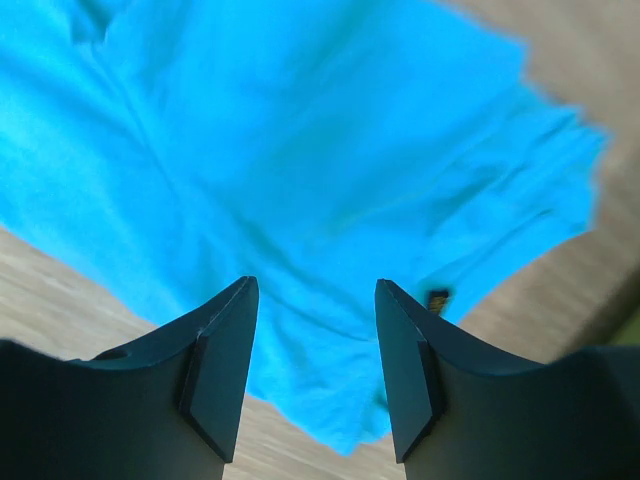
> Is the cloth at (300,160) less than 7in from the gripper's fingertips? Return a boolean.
True
